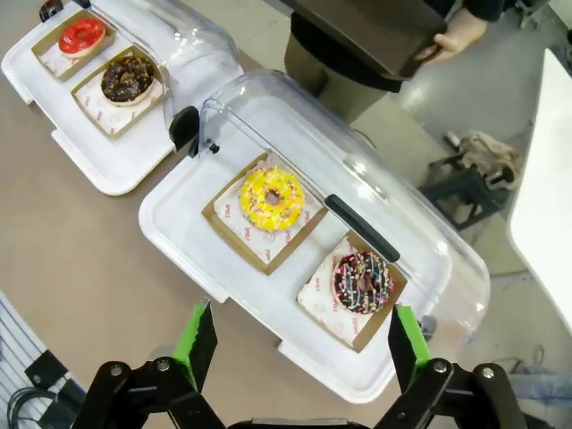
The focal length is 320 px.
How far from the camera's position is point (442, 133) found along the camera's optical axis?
1763 millimetres

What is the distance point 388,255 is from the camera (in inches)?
11.94

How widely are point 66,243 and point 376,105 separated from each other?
65.09 inches

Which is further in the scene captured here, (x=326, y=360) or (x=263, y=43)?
(x=263, y=43)

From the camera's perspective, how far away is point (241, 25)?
1.57 m

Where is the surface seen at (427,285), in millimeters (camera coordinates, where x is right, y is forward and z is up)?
(241, 511, -112)

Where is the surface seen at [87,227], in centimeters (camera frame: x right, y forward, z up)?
(-29.6, 41.9, -1.1)

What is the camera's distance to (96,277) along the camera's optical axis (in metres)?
0.41

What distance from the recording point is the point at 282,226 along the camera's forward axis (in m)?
0.46

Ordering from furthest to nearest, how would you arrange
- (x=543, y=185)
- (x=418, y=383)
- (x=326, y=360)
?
(x=543, y=185)
(x=326, y=360)
(x=418, y=383)

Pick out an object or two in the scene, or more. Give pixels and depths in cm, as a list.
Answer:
- yellow donut (273, 198): 47.9 cm
- dark sprinkled donut (362, 281): 46.3 cm

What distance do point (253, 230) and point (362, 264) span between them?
16.7cm

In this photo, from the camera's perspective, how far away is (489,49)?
215.2 centimetres

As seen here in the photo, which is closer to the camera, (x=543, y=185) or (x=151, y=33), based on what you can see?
(x=151, y=33)

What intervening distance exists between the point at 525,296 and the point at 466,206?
789mm

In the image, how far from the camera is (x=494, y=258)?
167.0cm

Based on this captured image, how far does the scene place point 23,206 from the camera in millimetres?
398

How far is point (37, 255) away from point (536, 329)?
8.316ft
